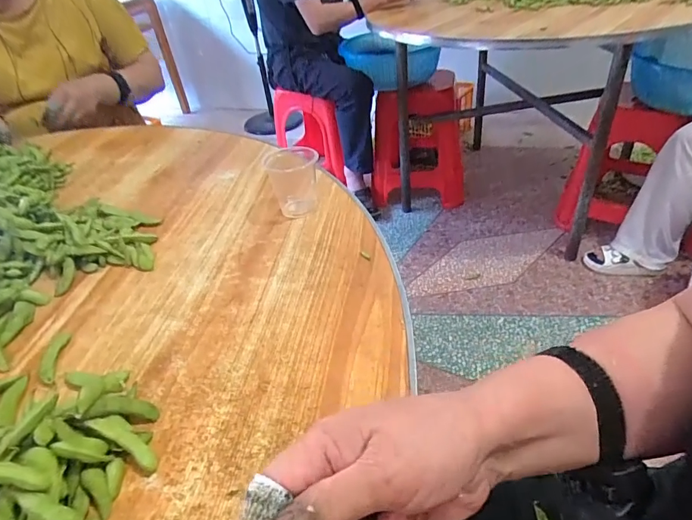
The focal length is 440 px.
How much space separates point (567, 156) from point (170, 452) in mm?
2044

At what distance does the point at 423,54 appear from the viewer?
1584 mm

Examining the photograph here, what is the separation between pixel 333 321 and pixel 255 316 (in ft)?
0.24

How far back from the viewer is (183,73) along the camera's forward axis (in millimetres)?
2448

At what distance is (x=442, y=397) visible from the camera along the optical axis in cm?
22.3

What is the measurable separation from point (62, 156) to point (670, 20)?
1.33 m

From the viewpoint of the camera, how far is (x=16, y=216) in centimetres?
47.8

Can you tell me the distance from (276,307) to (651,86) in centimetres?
139.9

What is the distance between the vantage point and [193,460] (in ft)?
0.97

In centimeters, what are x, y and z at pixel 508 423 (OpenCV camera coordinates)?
(8.2, 8.2, 22.3)

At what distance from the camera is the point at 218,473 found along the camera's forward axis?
288 millimetres

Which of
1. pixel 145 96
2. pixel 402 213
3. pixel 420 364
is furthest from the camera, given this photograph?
pixel 402 213

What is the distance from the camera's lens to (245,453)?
0.974 ft

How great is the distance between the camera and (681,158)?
3.812 feet

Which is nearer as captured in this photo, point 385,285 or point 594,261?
point 385,285

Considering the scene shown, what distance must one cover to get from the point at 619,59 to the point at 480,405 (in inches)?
48.98

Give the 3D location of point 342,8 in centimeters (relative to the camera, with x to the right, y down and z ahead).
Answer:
(-1.2, -77.3, 135.0)

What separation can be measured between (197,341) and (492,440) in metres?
0.26

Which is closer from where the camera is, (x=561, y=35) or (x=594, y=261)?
(x=561, y=35)

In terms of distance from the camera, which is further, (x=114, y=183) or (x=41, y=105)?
(x=41, y=105)

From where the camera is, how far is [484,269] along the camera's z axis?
1.47 metres

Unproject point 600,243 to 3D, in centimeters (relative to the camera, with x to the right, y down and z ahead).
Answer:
(84.5, -5.4, 145.9)

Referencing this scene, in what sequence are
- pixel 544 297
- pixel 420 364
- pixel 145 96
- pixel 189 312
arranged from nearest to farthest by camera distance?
pixel 189 312 < pixel 145 96 < pixel 420 364 < pixel 544 297
